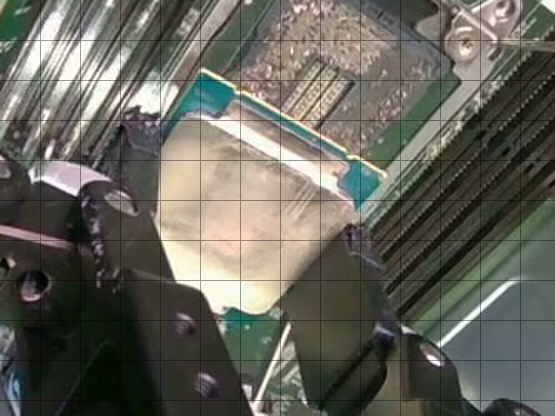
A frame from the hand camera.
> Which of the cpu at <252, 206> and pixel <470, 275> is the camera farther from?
pixel <470, 275>
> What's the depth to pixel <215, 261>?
6.1 inches
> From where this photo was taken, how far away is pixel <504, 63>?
8.2 inches
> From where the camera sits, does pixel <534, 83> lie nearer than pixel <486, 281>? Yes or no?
yes
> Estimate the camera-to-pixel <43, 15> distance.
7.2 inches
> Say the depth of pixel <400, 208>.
9.0 inches
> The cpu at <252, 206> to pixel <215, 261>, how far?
0.7 inches
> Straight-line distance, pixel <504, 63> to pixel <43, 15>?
5.0 inches
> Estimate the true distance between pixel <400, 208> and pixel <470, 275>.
1.5 inches
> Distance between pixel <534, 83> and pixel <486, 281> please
2.8 inches
